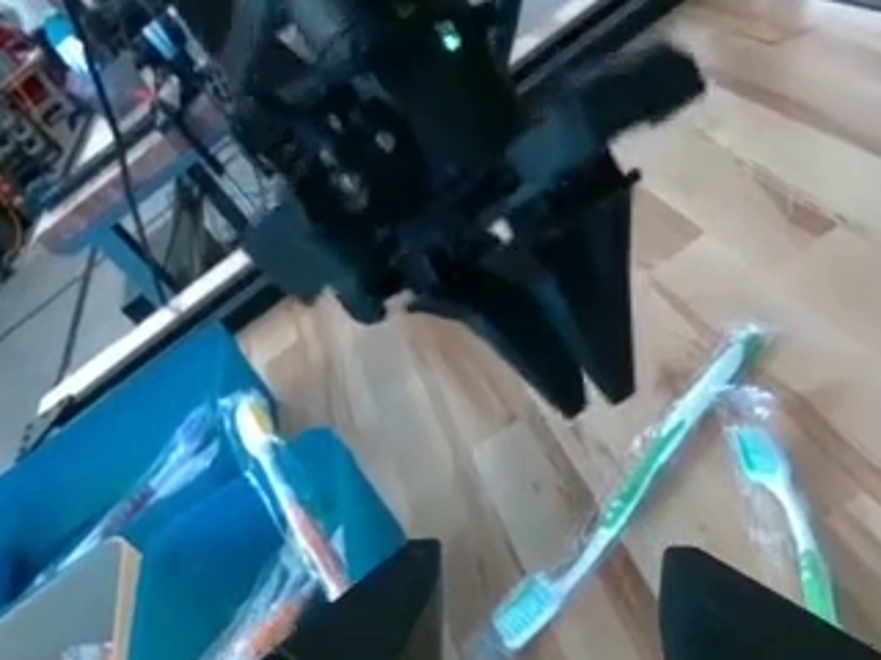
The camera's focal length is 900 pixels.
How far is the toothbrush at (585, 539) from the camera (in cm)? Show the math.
Actual size: about 19.8 cm
Edges: (488, 655), (764, 330)
Apparent size = sqrt((764 - 488)^2 + (655 - 330)^2) = 426 px
Depth = focal length * actual size / apparent size = 900 * 19.8 / 426 = 41.8 cm
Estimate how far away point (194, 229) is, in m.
2.69
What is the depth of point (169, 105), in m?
1.69
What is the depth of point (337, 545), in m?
0.43
